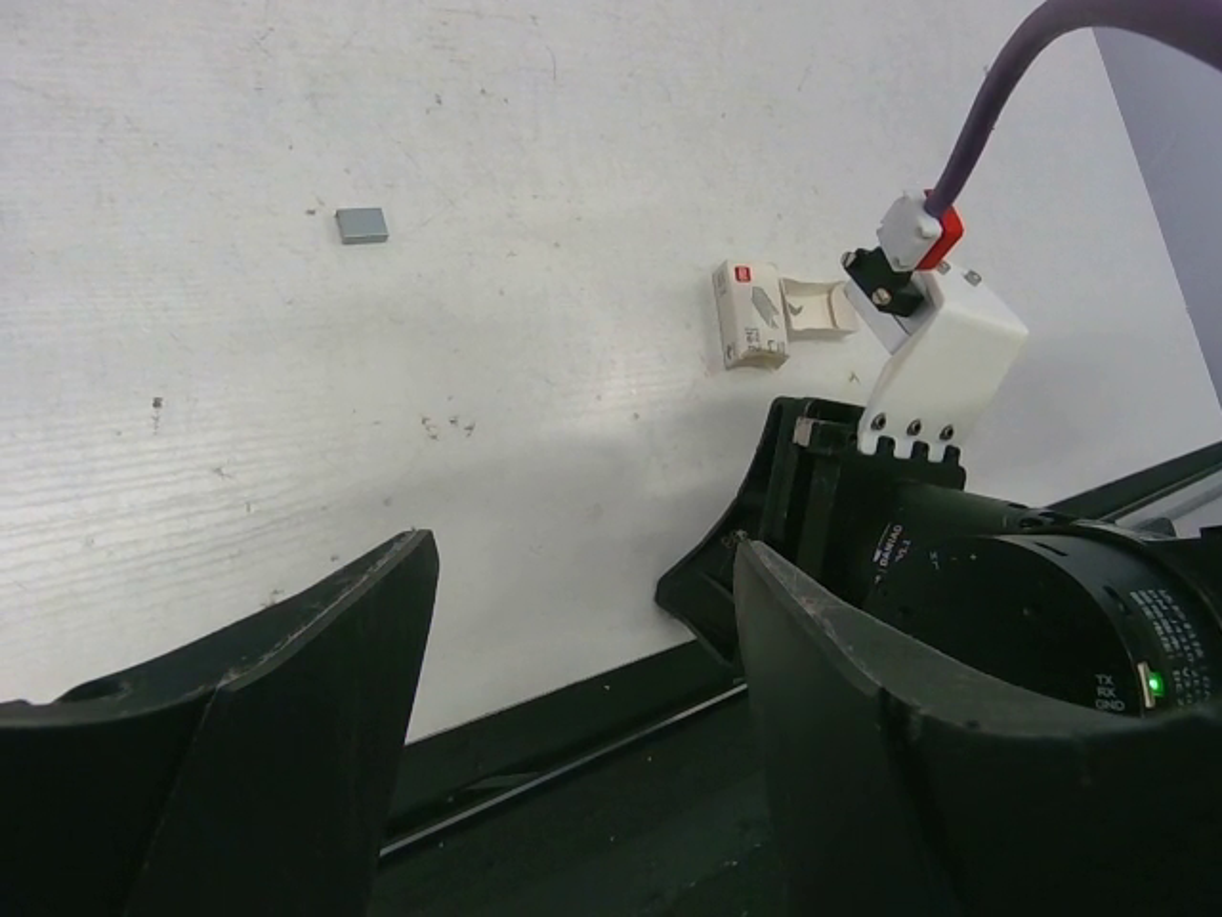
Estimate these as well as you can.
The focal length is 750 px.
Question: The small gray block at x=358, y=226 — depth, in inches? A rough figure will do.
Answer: 12 inches.

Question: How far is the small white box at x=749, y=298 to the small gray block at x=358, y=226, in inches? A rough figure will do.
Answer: 7 inches.

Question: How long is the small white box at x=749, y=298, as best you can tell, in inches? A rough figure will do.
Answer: 2 inches.

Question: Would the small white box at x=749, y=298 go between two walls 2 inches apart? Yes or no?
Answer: Yes.

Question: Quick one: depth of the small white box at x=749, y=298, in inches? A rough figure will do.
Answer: 15 inches.

